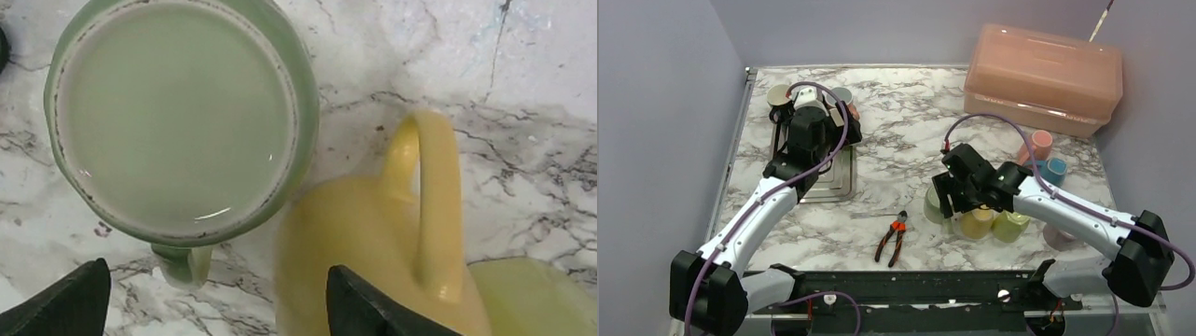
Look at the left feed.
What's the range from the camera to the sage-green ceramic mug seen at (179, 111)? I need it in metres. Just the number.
0.142
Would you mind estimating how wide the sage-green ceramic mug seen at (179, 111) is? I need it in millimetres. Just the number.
79
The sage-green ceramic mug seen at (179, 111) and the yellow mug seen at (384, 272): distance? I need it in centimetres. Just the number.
8.1
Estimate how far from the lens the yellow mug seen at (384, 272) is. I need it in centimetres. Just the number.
15.9
